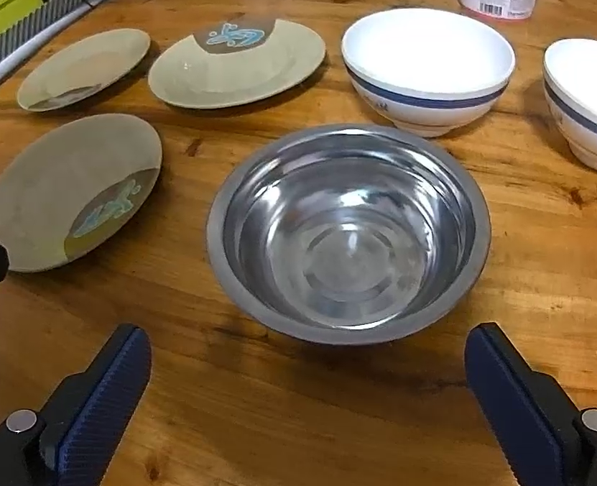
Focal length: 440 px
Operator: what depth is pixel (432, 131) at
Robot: 0.261 metres
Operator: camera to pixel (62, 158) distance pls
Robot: 0.306 metres
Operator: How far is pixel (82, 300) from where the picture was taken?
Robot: 0.231 metres
